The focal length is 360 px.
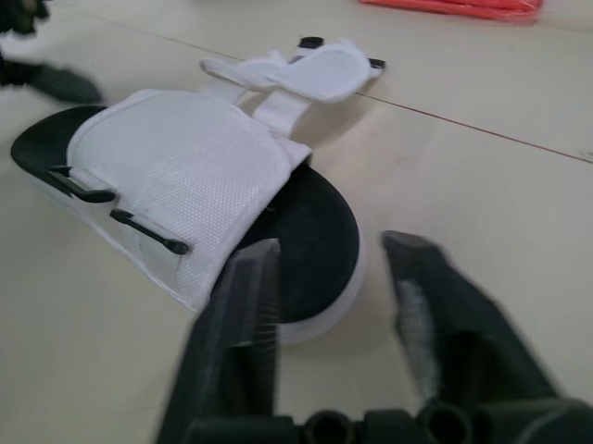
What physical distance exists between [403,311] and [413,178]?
5.77 inches

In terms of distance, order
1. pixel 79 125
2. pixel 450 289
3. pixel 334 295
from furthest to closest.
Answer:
1. pixel 79 125
2. pixel 334 295
3. pixel 450 289

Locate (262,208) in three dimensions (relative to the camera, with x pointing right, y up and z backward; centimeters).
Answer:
(-1.4, 0.6, -14.7)

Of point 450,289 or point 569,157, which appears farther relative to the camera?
point 569,157

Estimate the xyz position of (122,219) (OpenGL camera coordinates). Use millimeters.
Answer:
(-72, 2, -148)

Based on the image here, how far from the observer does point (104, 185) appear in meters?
0.15

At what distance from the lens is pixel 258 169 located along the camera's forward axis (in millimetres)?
154

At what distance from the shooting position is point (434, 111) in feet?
0.86

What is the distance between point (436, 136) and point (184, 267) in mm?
187

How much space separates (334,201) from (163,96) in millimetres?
117

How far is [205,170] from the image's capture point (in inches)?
6.01

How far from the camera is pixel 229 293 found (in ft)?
0.24

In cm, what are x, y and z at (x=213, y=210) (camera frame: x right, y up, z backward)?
(-3.2, 0.5, -13.9)

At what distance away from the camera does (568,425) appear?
44 mm

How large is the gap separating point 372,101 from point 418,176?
0.09m

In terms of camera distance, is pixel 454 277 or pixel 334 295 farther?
pixel 334 295

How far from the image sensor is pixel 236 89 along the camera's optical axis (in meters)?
0.23

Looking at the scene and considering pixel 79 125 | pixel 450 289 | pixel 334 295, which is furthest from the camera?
pixel 79 125

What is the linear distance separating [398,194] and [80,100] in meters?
0.23

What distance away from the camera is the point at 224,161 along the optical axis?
155 millimetres

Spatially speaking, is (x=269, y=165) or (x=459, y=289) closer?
(x=459, y=289)

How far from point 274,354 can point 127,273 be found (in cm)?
13.5

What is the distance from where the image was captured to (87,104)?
0.853 ft
